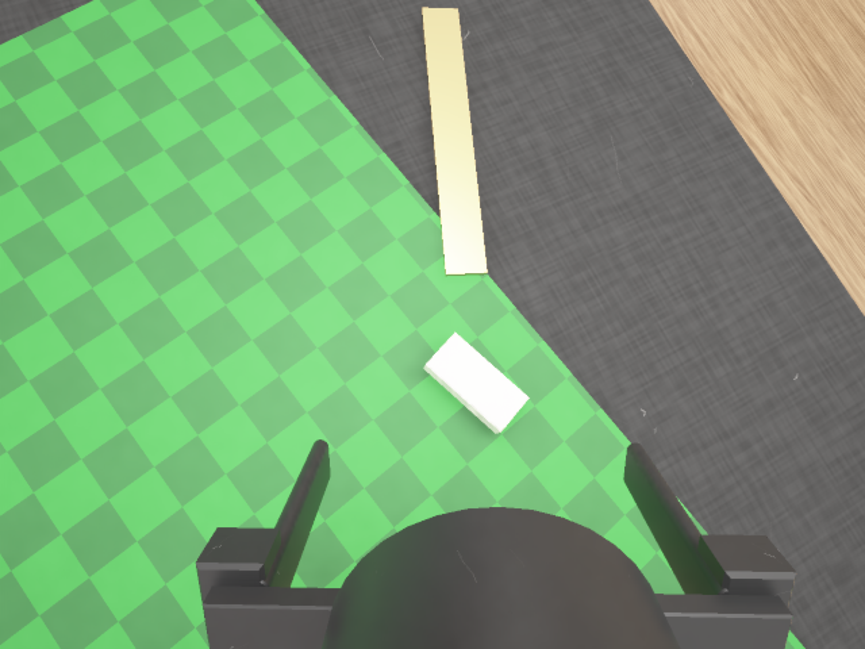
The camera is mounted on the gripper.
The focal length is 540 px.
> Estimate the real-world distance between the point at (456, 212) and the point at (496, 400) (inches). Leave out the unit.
4.3
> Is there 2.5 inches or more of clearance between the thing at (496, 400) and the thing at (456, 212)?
No.
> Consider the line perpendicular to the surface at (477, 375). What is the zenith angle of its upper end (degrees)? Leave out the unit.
0
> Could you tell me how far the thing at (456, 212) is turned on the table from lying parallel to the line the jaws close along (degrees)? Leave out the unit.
85
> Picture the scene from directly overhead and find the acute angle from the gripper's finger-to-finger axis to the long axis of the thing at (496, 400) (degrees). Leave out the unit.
41
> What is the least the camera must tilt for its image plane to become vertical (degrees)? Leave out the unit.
74
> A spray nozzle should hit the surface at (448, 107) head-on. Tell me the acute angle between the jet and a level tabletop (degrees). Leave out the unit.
90
